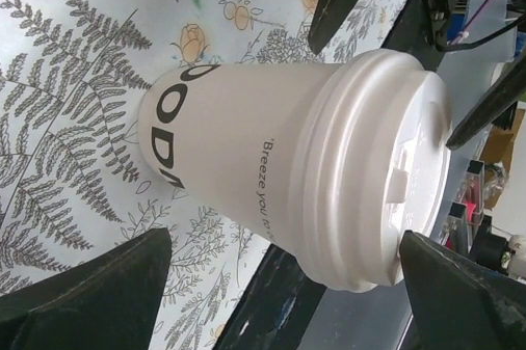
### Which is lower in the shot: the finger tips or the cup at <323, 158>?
The finger tips.

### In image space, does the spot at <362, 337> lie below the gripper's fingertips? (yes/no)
Yes.

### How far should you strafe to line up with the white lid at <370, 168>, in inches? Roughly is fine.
1 in right.

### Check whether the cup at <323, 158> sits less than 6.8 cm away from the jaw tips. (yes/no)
Yes.

